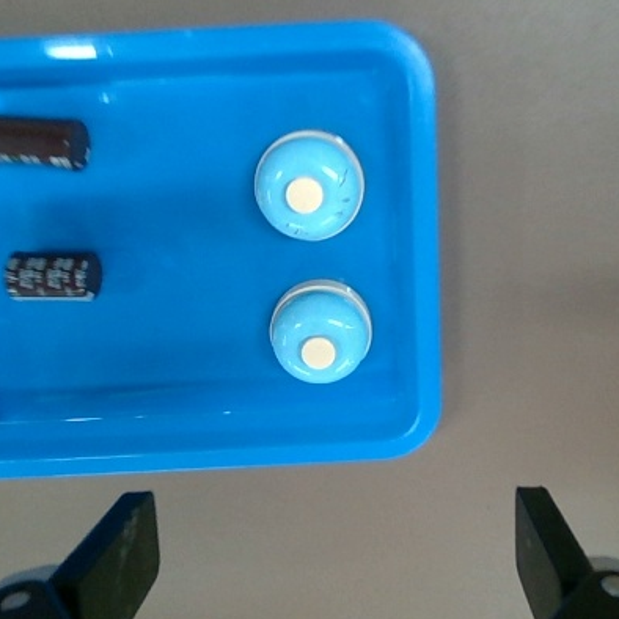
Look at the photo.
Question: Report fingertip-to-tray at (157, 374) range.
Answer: 27.7 cm

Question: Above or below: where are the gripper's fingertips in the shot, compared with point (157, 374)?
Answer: below

